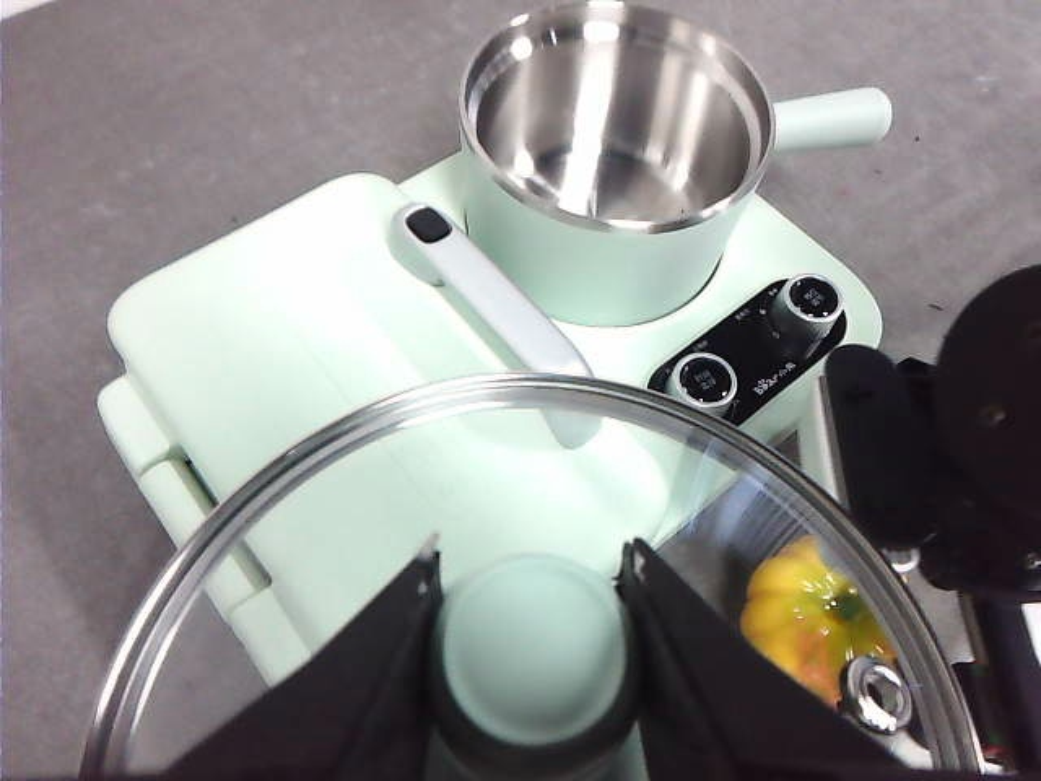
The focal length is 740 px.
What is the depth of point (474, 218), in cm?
39.6
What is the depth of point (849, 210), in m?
0.53
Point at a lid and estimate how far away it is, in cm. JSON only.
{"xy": [472, 462], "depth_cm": 32.9}
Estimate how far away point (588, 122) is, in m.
0.45
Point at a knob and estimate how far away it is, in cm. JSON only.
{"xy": [703, 381], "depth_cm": 37.1}
